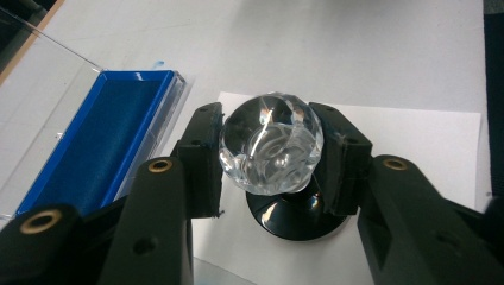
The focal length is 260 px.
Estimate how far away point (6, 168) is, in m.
0.248
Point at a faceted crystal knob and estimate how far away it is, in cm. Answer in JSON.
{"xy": [271, 139], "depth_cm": 7.1}
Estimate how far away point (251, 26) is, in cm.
20.7
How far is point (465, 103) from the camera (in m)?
0.123
